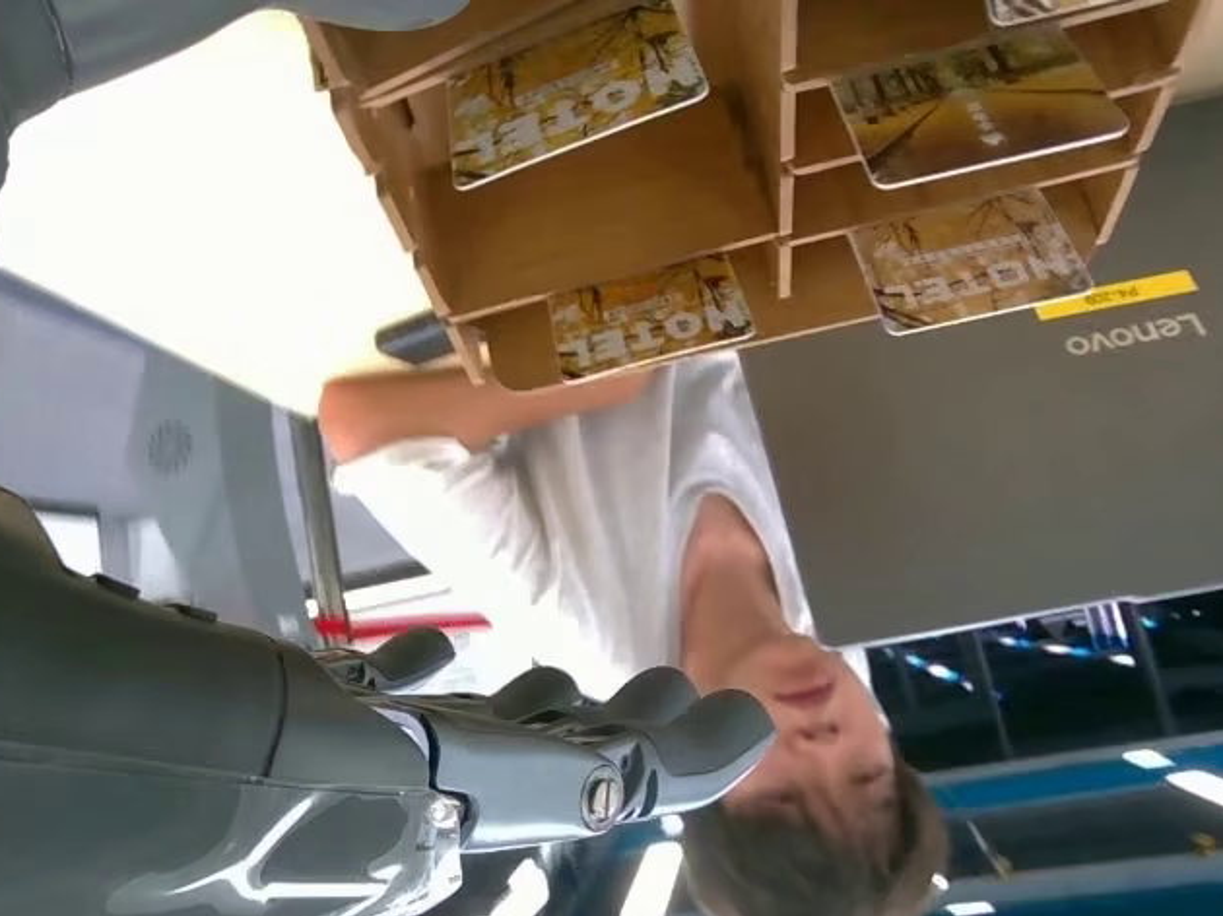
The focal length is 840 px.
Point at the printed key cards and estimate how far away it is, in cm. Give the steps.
Position in the image: (581, 90)
Edge pixels: (447, 136), (690, 43)
Size in the image = √((690 − 447)² + (136 − 43)²) = 260 px
Actual size ≈ 5.1 cm
Distance = focal length × actual size ÷ size in the image = 840 × 5.1 ÷ 260 = 16.5 cm
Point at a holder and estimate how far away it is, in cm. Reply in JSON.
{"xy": [637, 193], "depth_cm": 23.2}
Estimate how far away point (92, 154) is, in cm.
31.6
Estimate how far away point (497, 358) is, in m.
0.256
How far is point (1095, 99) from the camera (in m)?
0.168
